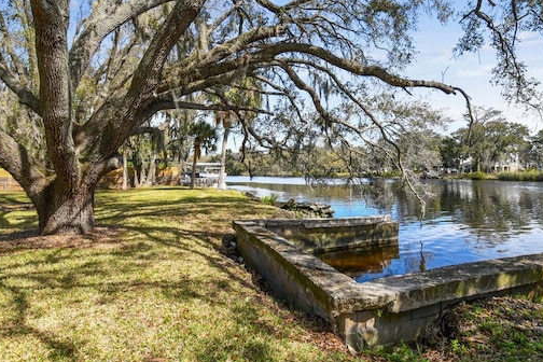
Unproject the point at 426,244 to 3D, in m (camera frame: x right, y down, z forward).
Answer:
(4.93, 2.01, 11.40)

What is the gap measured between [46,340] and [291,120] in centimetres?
785

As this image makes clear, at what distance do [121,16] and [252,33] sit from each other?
95.8 inches

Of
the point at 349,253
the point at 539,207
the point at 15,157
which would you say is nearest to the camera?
the point at 15,157

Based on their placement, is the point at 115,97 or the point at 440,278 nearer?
the point at 440,278

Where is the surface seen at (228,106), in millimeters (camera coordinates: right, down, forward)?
(-923, -1653, 8064)

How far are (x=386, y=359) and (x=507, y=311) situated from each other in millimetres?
1942

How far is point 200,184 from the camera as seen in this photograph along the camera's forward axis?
33.0 meters

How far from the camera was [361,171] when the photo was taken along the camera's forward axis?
396 inches

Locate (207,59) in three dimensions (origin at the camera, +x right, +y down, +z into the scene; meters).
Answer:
(-1.17, -2.24, 6.77)

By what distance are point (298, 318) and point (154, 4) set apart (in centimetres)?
625

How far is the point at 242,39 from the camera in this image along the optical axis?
707 centimetres

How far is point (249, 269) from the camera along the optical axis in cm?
651

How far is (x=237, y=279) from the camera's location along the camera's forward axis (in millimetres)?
5351

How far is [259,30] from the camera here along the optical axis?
734 cm

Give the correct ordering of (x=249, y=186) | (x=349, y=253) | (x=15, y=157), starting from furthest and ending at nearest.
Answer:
(x=249, y=186)
(x=349, y=253)
(x=15, y=157)

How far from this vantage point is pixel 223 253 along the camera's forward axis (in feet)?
23.5

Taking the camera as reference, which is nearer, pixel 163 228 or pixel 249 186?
pixel 163 228

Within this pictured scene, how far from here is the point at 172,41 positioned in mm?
5365

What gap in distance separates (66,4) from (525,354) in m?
8.25

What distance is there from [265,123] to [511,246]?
326 inches

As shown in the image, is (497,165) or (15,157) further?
(497,165)

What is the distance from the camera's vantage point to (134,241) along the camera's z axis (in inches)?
276
